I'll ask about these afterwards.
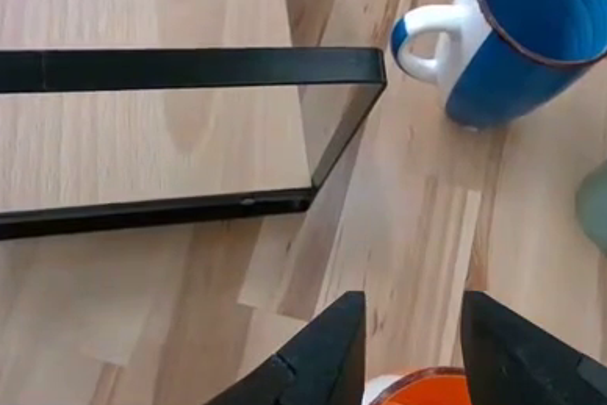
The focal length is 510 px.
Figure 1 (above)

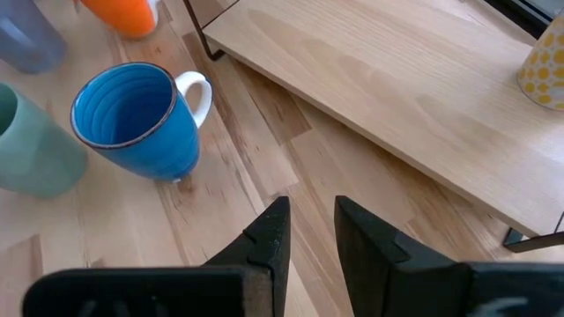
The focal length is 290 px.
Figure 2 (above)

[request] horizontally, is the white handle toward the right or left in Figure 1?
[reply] right
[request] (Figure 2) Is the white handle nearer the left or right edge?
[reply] left
